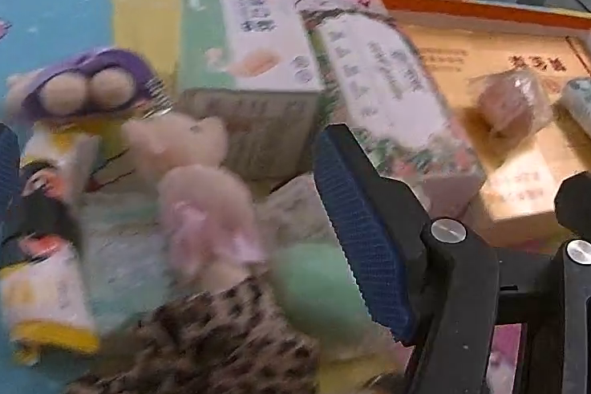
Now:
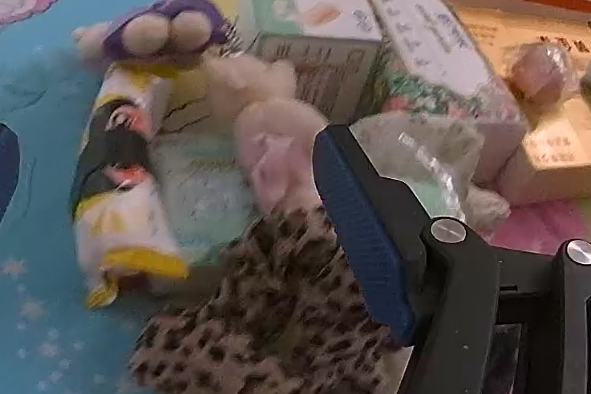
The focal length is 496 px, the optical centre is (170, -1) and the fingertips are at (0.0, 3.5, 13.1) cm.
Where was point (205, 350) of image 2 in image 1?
out of view
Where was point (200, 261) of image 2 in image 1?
[117, 331]
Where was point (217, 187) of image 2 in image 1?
[139, 252]
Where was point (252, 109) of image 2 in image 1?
[174, 175]
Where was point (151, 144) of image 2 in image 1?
[74, 205]
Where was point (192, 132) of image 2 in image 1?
[119, 191]
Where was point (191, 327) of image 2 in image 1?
out of view
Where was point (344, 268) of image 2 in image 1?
[255, 353]
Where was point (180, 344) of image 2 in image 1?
out of view
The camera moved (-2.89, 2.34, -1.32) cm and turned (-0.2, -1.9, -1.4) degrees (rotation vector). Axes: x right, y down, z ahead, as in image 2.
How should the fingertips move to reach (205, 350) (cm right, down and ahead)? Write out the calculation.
Match in image 1: out of view, so can't triangulate
Depth by eye ≈ 13.5 cm
Right of the camera ≈ 1.1 cm
Down from the camera ≈ 11.7 cm
From the fingertips = (right, down, depth) - fingertips = (1.1, 11.7, 13.5) - (0.0, 3.5, 13.1) = (1.1, 8.2, 0.4) cm
If I closed now, would that point be between the fingertips? no
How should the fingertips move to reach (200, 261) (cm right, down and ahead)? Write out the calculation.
Match in image 1: (117, 331)
Lens distortion: too large to triangulate
Depth by eye ≈ 16.9 cm
Right of the camera ≈ 1.1 cm
Down from the camera ≈ 9.9 cm
From the fingertips = (right, down, depth) - fingertips = (1.1, 9.9, 16.9) - (0.0, 3.5, 13.1) = (1.1, 6.4, 3.8) cm
If I closed now, would that point be between the fingertips? no
